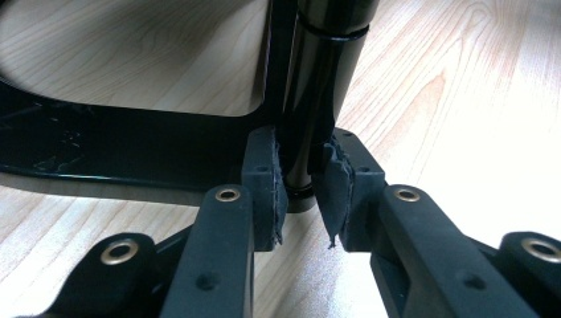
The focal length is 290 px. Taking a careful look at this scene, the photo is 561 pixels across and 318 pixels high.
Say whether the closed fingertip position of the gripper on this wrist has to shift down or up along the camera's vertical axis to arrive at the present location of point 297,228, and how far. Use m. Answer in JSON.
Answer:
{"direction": "down", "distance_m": 0.026}

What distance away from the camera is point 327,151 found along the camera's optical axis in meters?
0.094

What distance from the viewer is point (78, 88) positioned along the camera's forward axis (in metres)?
0.147

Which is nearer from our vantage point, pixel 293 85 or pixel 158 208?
pixel 293 85

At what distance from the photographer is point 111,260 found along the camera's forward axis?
0.056 meters

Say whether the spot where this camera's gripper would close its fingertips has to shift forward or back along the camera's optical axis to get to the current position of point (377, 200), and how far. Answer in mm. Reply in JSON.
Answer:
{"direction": "back", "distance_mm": 32}

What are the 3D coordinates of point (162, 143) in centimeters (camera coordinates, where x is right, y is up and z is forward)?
(-4.7, 0.6, 11.4)

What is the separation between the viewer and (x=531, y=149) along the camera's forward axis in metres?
0.150

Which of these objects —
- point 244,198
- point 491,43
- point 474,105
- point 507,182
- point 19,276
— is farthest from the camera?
point 491,43

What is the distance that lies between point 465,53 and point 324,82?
0.172 meters

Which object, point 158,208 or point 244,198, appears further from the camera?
point 158,208

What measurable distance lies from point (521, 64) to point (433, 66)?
0.067 meters

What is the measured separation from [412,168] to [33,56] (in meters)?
0.209

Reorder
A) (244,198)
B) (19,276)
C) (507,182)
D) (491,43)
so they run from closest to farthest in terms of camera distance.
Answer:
(244,198), (19,276), (507,182), (491,43)

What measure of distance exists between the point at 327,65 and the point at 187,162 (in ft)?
0.210

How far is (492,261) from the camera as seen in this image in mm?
62

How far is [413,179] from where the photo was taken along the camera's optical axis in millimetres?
133

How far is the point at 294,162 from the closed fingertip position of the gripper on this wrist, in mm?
16

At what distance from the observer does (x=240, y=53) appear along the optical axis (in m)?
0.173

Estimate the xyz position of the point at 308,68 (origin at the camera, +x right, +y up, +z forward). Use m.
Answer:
(0.007, 0.023, 0.072)

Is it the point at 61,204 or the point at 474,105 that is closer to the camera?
the point at 61,204

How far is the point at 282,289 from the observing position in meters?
0.102

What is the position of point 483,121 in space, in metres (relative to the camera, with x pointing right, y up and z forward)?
(0.113, 0.021, 0.159)

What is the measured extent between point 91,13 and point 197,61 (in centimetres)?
8.4

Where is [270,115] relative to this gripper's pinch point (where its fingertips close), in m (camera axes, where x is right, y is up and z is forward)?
(-0.015, 0.022, 0.023)

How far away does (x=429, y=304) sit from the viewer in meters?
0.051

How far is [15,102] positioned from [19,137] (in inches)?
1.02
